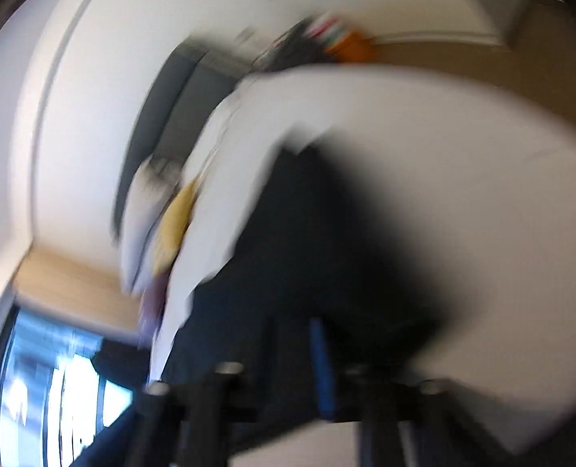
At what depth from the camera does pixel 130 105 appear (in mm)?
1472

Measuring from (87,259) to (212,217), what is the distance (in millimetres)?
2396

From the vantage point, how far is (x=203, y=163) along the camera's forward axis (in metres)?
1.36

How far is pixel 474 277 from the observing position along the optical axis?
0.08 m

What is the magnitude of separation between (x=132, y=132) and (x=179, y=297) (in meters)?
1.62

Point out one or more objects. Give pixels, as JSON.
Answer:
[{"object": "window", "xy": [51, 401]}, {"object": "pants", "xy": [334, 240]}]

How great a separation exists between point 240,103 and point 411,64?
0.85 metres

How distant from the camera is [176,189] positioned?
152.1cm

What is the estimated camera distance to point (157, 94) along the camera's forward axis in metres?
1.42

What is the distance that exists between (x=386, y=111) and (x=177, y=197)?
3.576 feet

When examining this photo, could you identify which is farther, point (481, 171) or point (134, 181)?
point (134, 181)

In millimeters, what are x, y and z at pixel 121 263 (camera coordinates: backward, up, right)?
(-1517, -188, -1223)

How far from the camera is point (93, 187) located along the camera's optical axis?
1.69 meters

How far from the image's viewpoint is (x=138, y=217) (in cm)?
137.4

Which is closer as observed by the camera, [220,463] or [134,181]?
[220,463]

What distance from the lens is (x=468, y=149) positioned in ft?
0.33

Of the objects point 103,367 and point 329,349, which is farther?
point 103,367

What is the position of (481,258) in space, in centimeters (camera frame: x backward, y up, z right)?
(-8.2, -0.9, 8.2)
